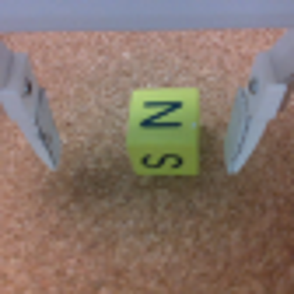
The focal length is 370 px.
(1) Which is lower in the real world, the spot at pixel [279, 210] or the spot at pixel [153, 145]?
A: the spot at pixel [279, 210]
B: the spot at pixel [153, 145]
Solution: A
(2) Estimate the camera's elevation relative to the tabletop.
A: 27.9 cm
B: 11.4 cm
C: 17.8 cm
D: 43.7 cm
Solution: C
